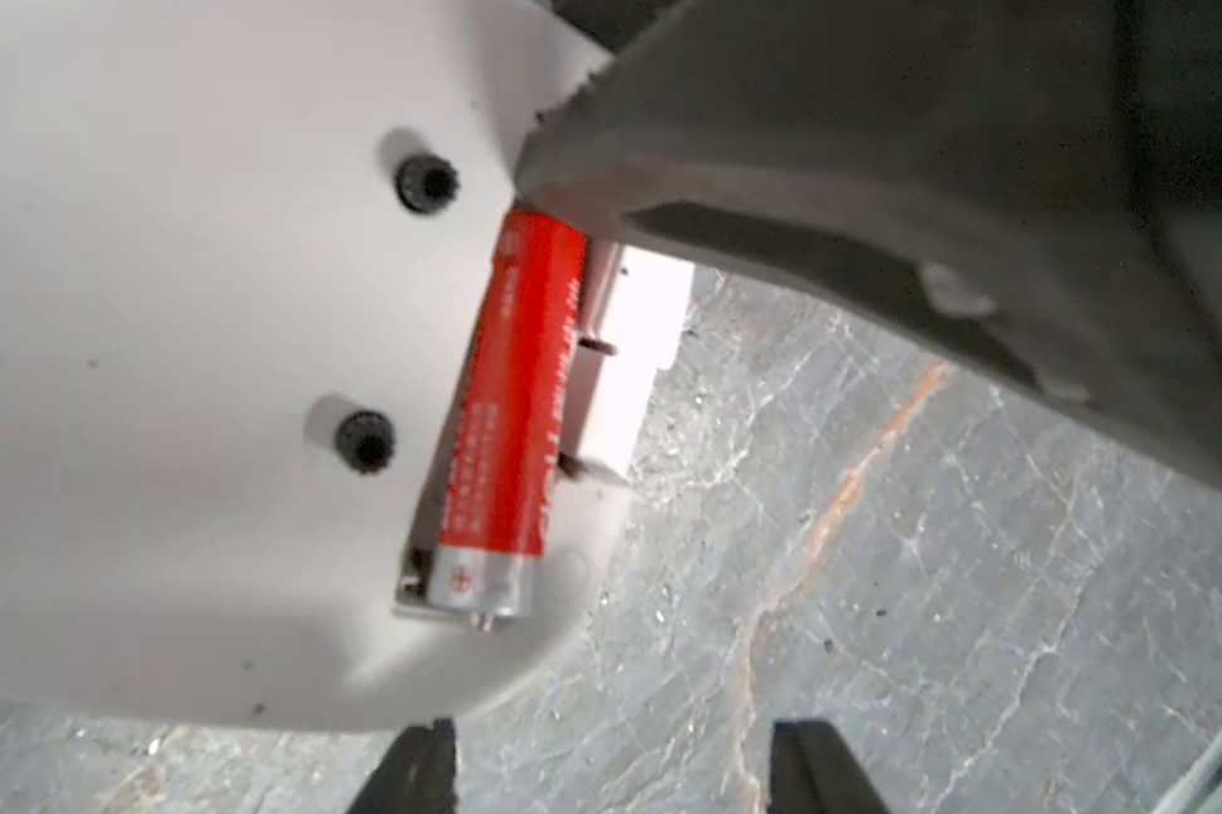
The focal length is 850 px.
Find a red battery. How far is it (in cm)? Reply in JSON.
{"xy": [504, 462], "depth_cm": 10.4}
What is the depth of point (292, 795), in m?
0.141
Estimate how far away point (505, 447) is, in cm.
10.5
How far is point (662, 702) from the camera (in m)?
0.169
